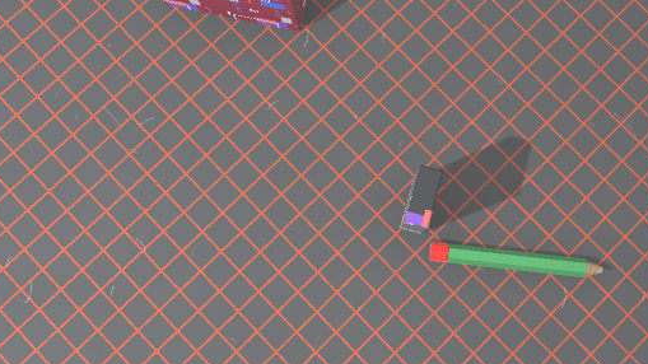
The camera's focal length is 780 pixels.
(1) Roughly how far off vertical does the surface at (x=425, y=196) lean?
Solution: Approximately 90°
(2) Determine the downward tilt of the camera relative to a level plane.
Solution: Approximately 83°
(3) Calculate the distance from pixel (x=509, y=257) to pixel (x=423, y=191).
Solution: Approximately 3.4 in
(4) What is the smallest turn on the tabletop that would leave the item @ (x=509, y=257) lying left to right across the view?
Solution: Approximately 7°
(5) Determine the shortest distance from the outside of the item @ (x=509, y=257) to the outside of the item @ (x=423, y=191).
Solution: Approximately 0.3 in
